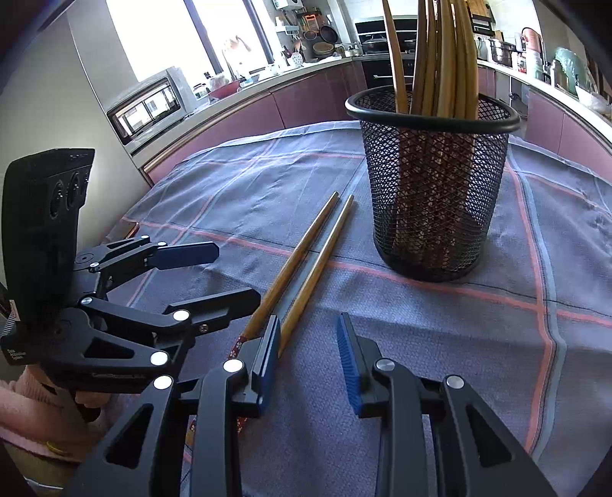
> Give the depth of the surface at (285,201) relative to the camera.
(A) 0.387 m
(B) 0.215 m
B
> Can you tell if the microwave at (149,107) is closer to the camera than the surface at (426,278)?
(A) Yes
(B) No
B
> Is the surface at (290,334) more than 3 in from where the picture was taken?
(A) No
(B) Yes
B
